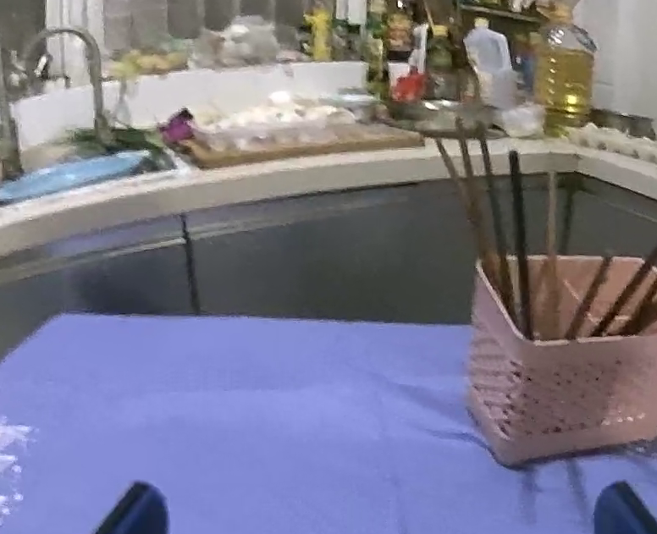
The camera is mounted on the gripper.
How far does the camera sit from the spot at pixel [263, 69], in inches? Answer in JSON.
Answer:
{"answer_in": 46.4}
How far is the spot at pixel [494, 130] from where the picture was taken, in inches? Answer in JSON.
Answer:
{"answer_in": 44.0}
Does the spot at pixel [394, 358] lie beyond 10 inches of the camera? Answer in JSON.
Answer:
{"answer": true}
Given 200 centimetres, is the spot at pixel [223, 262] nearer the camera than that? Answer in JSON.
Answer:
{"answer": true}
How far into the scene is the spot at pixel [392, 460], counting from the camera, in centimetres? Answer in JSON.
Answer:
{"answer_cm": 33.7}
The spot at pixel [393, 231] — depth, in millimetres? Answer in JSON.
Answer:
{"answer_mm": 840}
